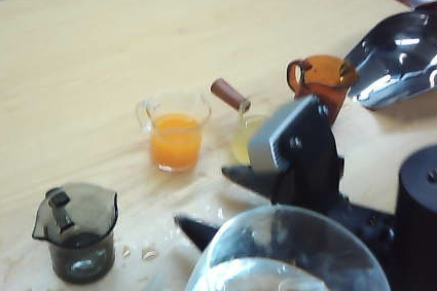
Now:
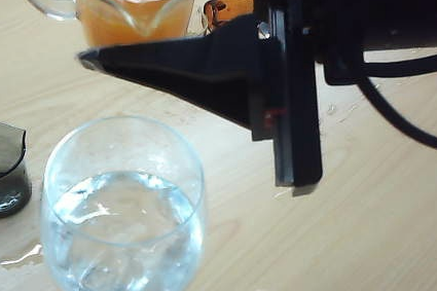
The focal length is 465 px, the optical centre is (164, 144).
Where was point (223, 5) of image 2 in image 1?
[309, 67]
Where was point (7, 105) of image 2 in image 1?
[88, 161]
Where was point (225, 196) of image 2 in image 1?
hidden
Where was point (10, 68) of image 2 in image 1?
[90, 123]
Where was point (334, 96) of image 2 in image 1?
hidden
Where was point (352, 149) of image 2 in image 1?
out of view
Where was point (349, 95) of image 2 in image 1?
out of view
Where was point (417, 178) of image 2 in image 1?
out of view
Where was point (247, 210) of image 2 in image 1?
out of view
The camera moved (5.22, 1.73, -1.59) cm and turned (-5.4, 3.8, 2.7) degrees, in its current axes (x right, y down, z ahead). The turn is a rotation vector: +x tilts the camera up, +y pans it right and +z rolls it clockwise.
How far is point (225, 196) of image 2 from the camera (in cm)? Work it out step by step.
Match in image 1: hidden, so can't triangulate
Depth ≈ 42.1 cm
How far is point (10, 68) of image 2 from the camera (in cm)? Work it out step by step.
Match in image 1: (90, 123)
Lens distortion: small
Corrected for the turn = (90, 123) rotated by (5.4, -3.8, -2.7) degrees = (55, 83)
Disparity in x = 55 - 10 = 45 px
Pixels from centre = 55 - 164 = -109 px
Depth = (focal length × move right - pixels from centre × move ahead) / disparity = (465 × 5.22 - (-109) × (-1.59)) / 45 = (2427.3 - 173.31) / 45 = 2253.99 / 45 = 50.1 cm
